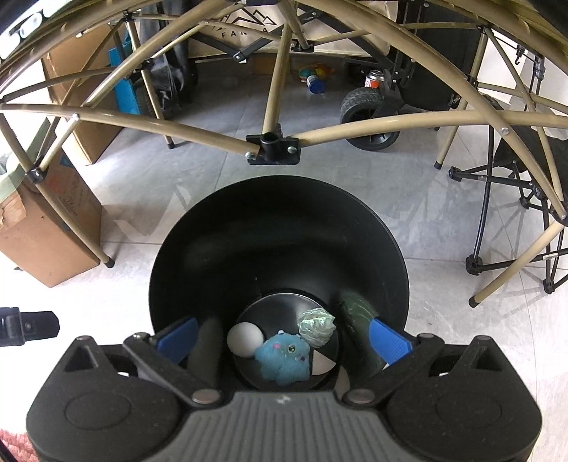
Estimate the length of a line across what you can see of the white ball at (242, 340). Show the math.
Physical size ≈ 5.9 cm
Opposite edges: (232, 353), (255, 325)
Apparent size = √((255 - 232)² + (353 - 325)²) = 36 px
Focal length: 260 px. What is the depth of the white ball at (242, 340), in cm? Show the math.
Depth = focal length · physical size / apparent size = 260 · 5.9 / 36 = 42.6 cm
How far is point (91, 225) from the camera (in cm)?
52.7
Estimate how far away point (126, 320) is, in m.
0.456
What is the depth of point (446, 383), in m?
0.054
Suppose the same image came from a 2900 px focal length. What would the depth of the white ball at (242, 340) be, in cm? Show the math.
Depth = focal length · physical size / apparent size = 2900 · 5.9 / 36 = 475.3 cm
